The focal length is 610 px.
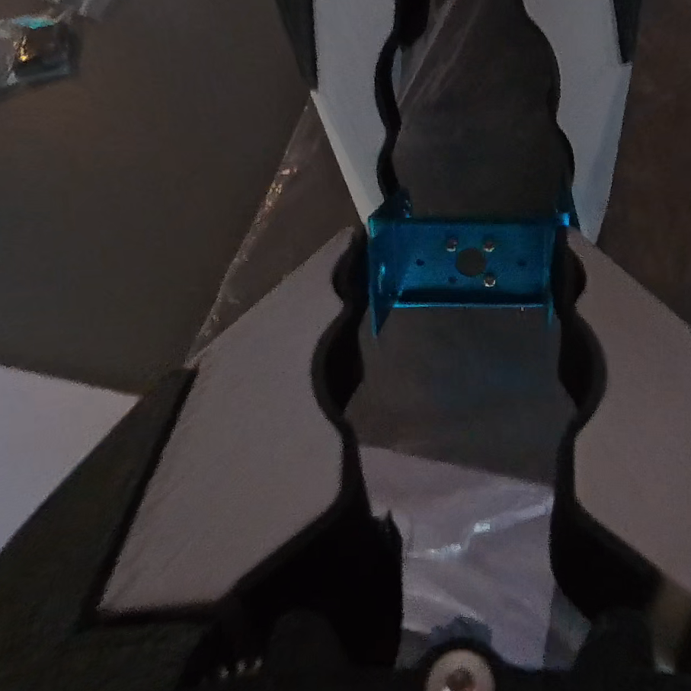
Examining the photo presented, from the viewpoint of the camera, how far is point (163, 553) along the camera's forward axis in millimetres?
74

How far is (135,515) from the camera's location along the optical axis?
0.257 feet

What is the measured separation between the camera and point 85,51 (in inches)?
11.71

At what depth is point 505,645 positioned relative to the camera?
183 millimetres

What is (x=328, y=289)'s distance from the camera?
0.111m

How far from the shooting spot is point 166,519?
0.254 ft

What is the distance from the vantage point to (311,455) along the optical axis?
0.081 meters

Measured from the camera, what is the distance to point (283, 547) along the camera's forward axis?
0.234 feet
